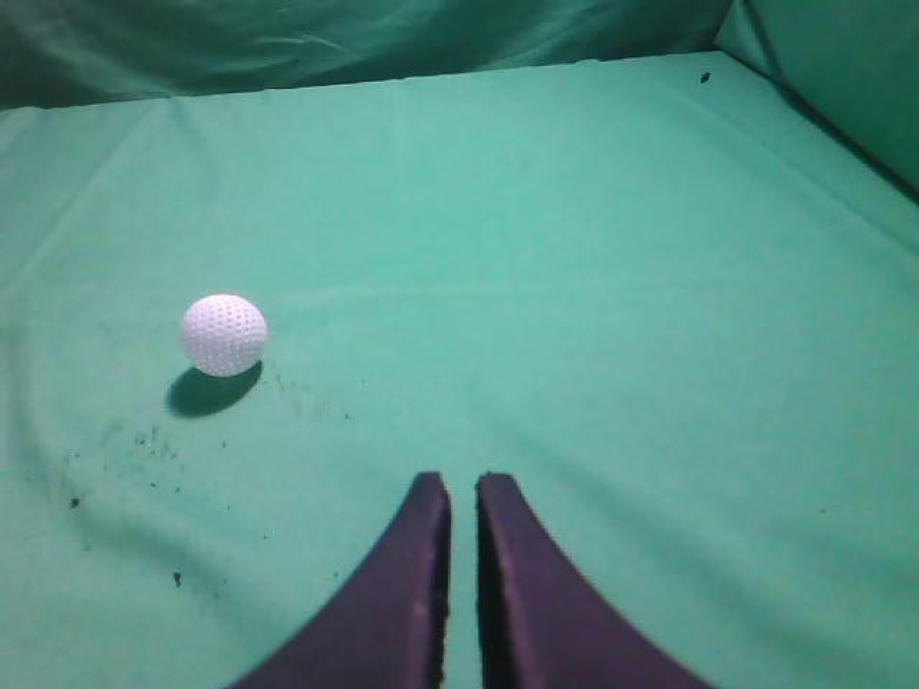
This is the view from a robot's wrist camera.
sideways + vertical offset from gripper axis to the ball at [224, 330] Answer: Move the gripper 101 millimeters to the left and 64 millimeters down.
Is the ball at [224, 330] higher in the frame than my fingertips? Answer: Yes.
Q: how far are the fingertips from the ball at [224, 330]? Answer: The gap is 226 millimeters.
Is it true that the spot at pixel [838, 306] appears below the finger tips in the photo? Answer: No.
